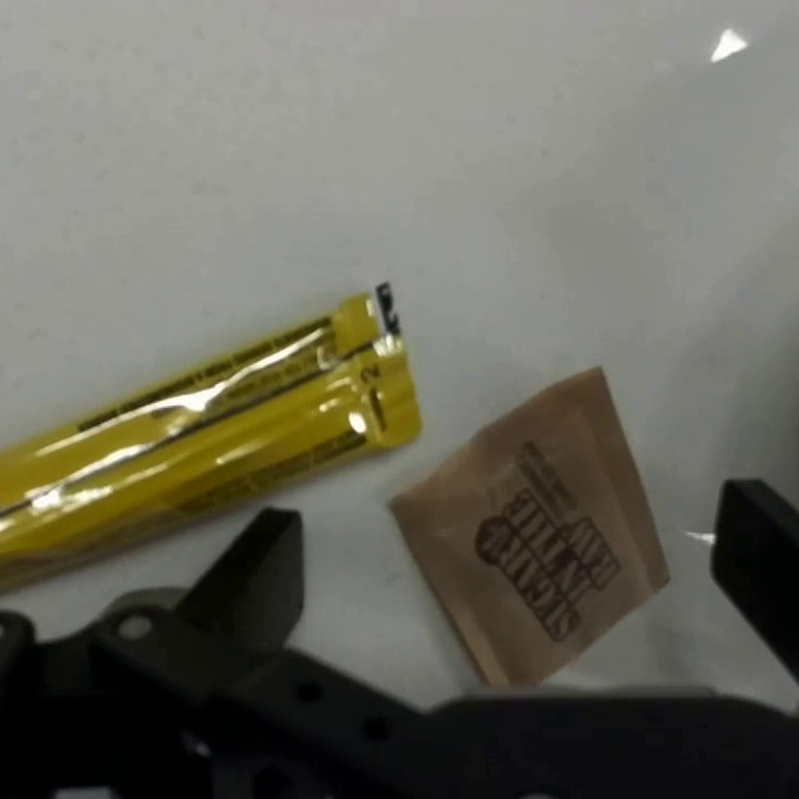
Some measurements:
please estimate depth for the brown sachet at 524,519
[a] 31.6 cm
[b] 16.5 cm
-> b
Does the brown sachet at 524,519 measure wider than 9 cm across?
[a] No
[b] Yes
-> a
